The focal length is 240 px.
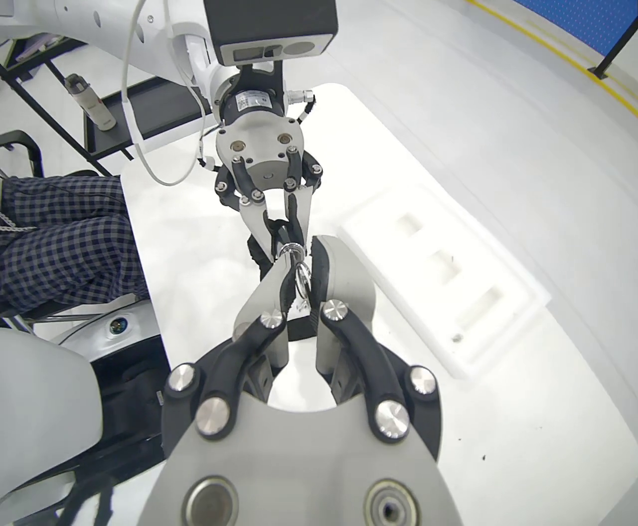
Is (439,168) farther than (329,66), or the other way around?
(329,66)

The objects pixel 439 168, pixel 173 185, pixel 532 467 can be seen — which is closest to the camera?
pixel 532 467

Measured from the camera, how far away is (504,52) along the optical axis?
65.32 inches

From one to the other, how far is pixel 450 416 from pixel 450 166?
51.00 inches

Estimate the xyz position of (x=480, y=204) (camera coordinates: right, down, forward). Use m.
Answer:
(0.870, -0.253, 1.157)

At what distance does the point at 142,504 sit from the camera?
496 mm

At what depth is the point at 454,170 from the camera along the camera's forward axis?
124.2cm

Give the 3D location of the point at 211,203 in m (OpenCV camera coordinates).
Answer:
(-0.203, -0.106, 0.489)

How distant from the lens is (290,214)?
0.619ft

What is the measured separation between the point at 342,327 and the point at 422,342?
1.185ft

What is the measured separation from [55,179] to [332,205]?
0.72m

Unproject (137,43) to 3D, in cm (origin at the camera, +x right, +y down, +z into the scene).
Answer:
(-18.4, -22.9, 23.5)

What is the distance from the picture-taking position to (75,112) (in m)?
1.52

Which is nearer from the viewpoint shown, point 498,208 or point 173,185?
point 173,185

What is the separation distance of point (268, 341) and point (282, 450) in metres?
0.03

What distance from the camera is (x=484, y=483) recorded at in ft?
0.98

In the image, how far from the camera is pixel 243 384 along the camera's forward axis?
0.07 m

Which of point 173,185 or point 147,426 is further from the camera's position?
point 147,426

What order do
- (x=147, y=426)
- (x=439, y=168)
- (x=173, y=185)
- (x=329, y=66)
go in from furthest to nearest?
(x=329, y=66) → (x=439, y=168) → (x=147, y=426) → (x=173, y=185)

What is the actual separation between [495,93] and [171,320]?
7.165ft

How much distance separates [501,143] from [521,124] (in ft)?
0.84

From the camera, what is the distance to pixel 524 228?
1.10m

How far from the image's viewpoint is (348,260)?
0.10 m
